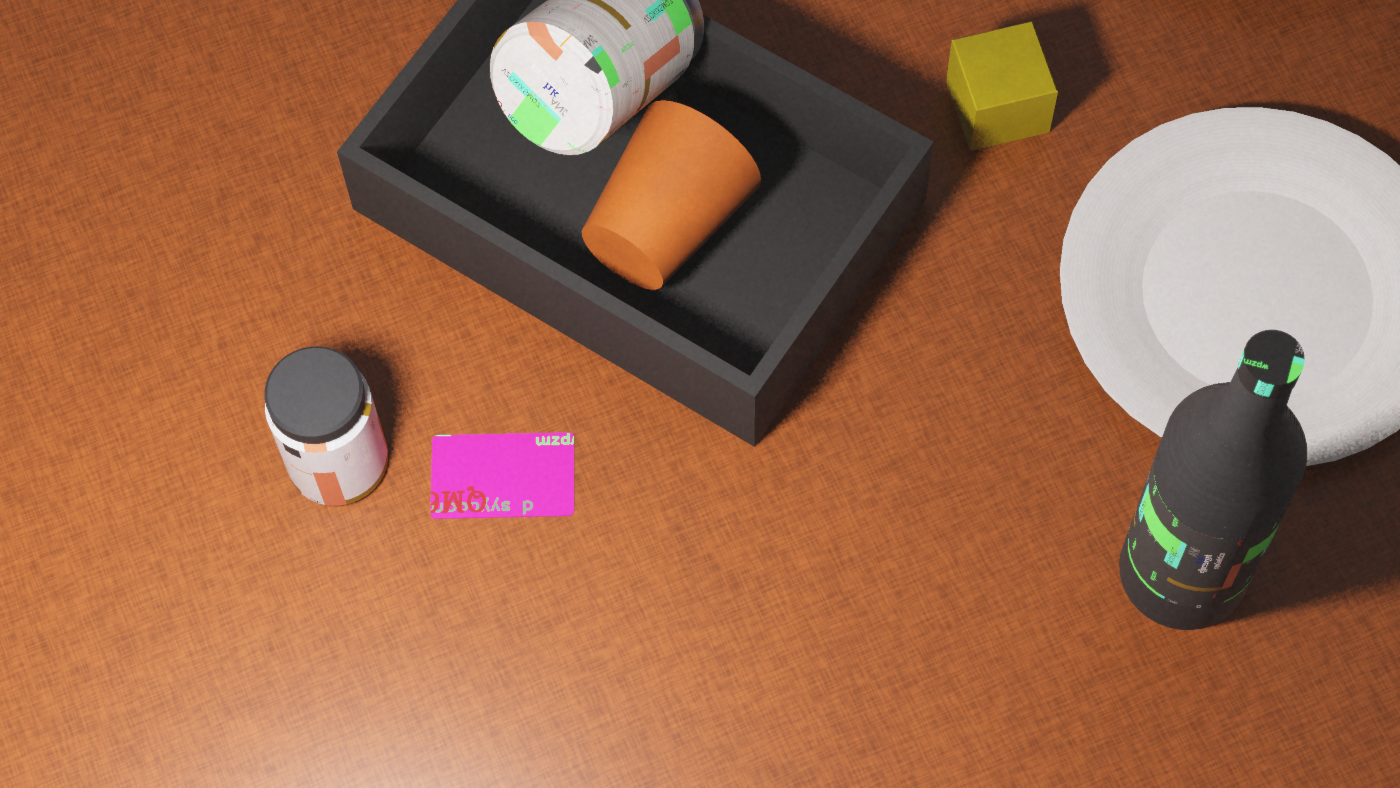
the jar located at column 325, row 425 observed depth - 5.1 ft
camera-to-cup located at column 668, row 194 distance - 5.4 ft
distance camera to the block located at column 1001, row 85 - 5.5 ft
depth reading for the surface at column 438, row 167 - 5.7 ft
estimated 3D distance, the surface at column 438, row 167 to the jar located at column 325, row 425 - 0.8 ft
